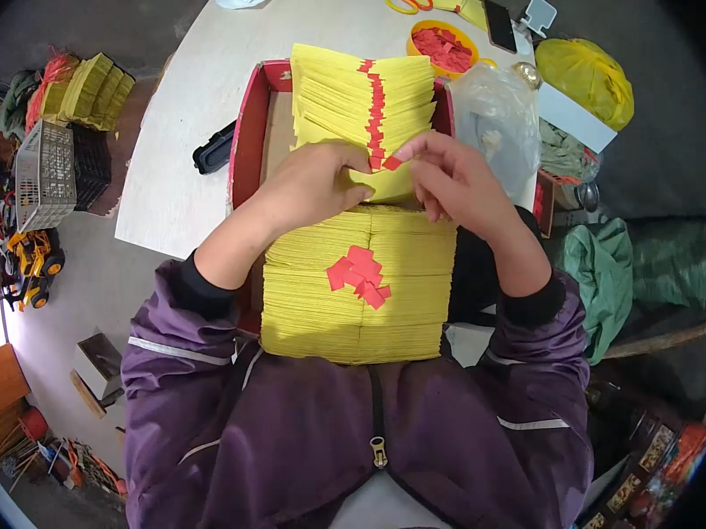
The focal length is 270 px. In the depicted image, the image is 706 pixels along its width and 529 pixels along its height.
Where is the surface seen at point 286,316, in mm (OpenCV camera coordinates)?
(-74, 58, 291)

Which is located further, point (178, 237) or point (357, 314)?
point (178, 237)

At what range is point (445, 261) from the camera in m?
0.303

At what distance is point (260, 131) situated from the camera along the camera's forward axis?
1.223 ft

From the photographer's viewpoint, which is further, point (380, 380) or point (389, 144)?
point (389, 144)

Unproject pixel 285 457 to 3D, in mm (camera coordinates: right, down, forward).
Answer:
(-49, 150, 165)

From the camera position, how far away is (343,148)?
0.817 feet

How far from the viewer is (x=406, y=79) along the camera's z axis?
282 mm

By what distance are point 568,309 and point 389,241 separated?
0.229 metres

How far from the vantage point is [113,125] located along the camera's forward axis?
3.132 ft

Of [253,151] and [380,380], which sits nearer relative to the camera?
[380,380]

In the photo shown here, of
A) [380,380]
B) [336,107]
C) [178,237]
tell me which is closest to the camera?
[380,380]

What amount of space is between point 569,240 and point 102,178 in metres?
2.081

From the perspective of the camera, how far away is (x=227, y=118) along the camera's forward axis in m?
0.387

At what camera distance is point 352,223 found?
29.3 centimetres

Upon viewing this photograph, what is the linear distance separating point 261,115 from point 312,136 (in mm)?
129

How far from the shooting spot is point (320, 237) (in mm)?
289

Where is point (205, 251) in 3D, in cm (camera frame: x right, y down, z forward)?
(-13.4, -1.2, 22.1)

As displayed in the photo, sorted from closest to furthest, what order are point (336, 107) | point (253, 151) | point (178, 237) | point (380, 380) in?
point (380, 380) → point (336, 107) → point (253, 151) → point (178, 237)

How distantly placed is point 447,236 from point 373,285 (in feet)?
0.339

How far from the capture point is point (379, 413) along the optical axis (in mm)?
204

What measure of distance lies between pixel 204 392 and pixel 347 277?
0.196 m

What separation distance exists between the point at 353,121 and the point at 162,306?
0.283m
